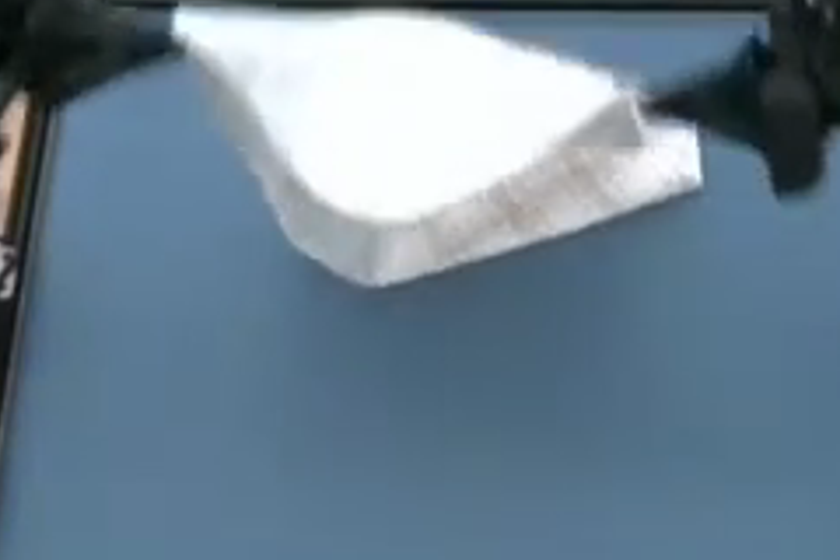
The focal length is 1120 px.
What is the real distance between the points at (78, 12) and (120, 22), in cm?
2.4
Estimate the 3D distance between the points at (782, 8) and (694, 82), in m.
0.087
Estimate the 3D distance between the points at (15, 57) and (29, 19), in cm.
2.3
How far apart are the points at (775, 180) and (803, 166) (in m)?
0.015
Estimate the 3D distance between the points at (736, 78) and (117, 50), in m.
0.337
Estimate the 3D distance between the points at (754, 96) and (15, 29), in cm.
38.9
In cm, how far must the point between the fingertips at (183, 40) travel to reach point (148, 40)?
1.9
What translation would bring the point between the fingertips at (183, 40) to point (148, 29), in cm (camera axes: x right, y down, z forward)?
-1.7, -0.5, -0.7
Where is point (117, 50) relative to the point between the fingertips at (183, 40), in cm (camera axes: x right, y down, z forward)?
-3.3, 0.6, -0.9
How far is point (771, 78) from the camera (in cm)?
55.4
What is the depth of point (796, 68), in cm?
56.3
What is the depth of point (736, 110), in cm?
63.5
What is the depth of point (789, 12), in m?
0.674
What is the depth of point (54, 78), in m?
0.585
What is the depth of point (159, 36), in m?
0.589
